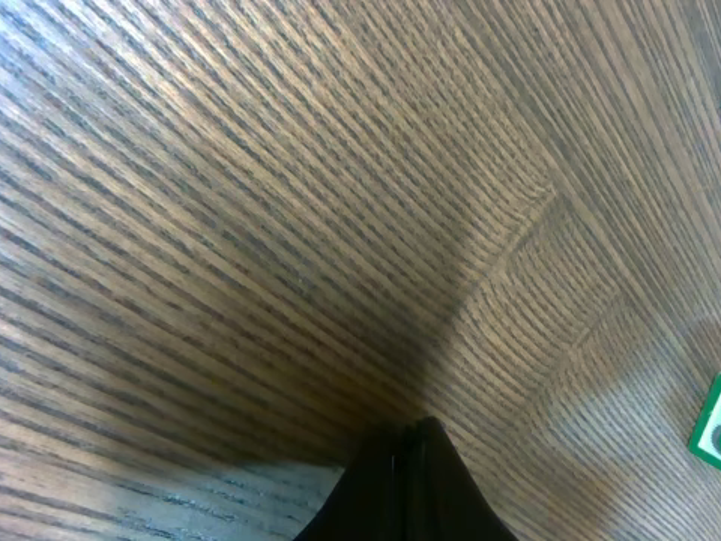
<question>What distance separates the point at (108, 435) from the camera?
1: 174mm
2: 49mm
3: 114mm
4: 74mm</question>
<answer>4</answer>
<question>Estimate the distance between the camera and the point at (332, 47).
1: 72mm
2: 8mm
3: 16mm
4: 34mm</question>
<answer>1</answer>
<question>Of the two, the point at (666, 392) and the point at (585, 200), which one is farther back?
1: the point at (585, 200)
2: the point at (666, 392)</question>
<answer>2</answer>
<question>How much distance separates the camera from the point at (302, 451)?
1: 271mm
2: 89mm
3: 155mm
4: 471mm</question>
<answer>2</answer>
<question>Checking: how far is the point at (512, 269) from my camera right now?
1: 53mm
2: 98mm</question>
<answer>2</answer>
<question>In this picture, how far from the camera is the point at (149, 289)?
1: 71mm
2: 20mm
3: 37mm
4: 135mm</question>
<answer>1</answer>
